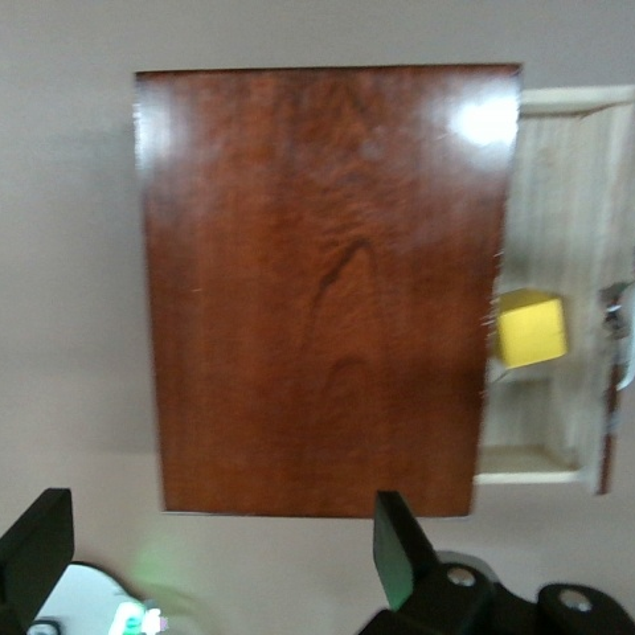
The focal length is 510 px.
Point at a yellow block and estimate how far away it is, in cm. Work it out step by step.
Location: (532, 327)
Edge pixels: (526, 288), (533, 363)
Size in the image = sqrt((533 - 526)**2 + (363 - 288)**2) = 75 px
True size ~ 6.6 cm
Depth = focal length * true size / size in the image = 510 * 6.6 / 75 = 44.9 cm
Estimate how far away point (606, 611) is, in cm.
9.3
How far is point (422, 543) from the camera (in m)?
0.120
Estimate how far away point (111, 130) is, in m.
0.560
